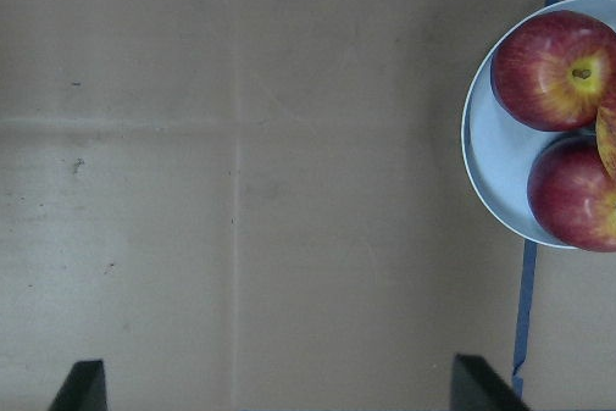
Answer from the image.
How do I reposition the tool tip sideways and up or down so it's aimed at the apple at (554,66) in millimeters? 185 mm right and 103 mm up
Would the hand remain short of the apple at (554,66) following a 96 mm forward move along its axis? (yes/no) yes
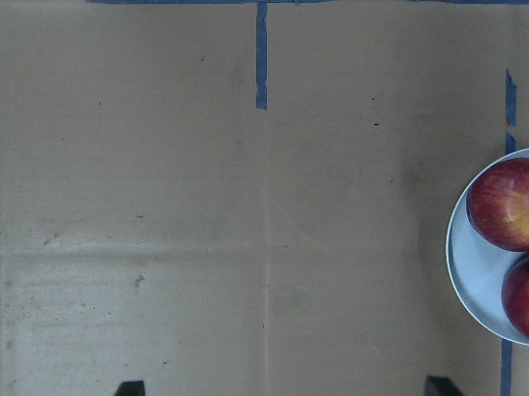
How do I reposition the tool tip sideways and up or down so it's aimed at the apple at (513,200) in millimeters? 197 mm right and 60 mm up
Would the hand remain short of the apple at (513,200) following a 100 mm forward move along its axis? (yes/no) yes
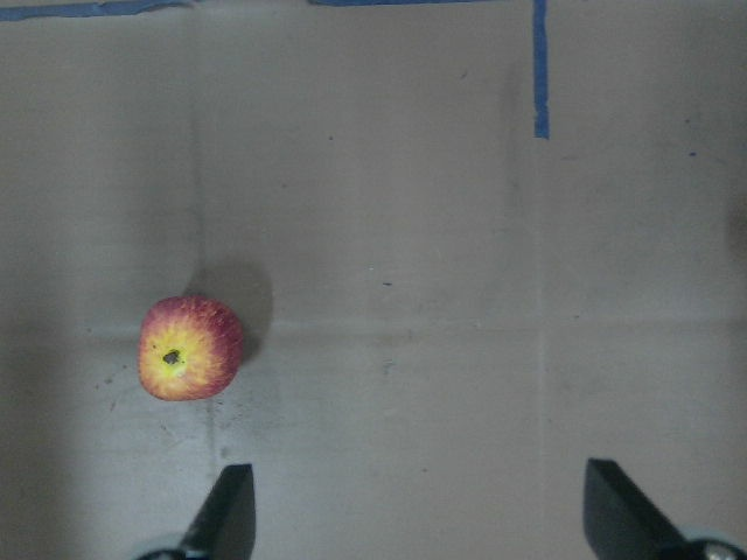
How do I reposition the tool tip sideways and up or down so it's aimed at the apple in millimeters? 124 mm left and 11 mm up
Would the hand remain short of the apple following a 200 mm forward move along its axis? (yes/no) no
